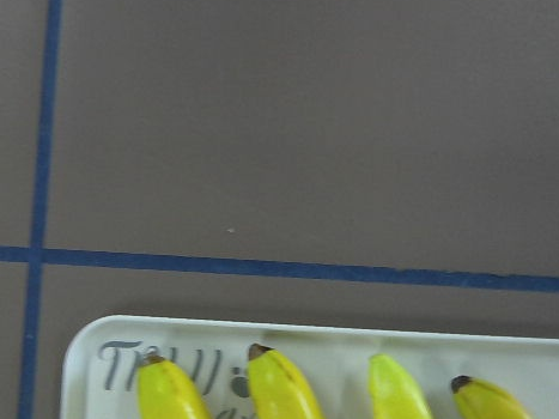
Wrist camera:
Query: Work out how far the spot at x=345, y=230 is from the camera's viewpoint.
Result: 363 millimetres
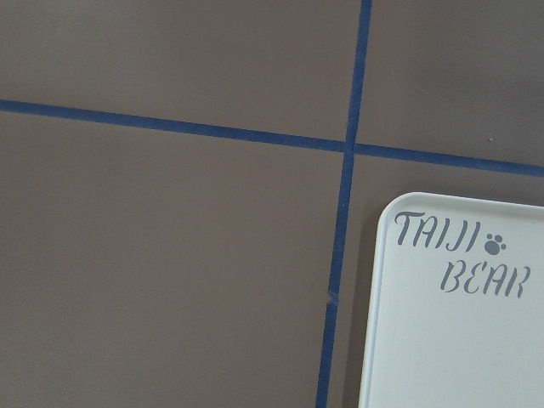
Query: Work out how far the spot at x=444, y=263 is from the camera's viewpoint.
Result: 356 millimetres
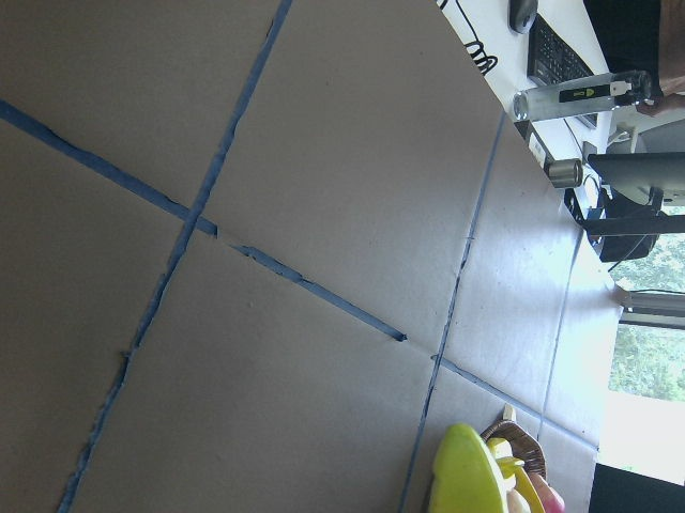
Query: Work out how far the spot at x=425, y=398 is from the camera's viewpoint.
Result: 625 millimetres
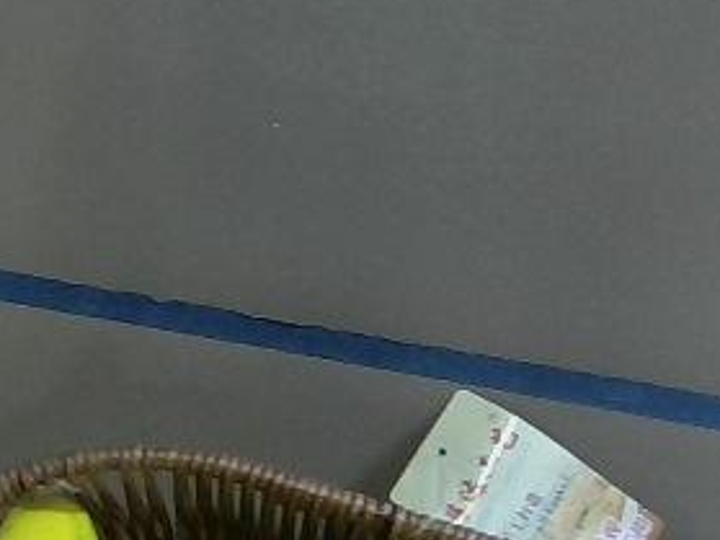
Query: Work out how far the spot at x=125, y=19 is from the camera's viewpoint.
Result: 389 millimetres
